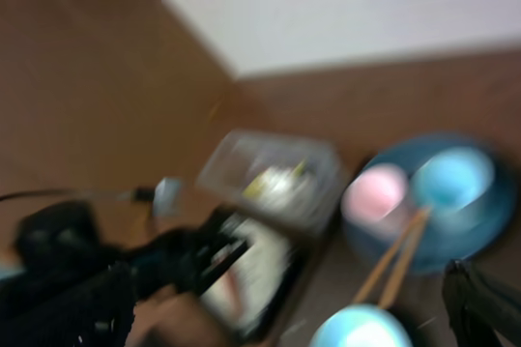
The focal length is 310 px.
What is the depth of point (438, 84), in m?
0.56
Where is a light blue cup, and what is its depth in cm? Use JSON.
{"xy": [453, 179], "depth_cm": 38.1}
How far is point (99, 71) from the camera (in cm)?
83.0
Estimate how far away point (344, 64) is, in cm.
75.8
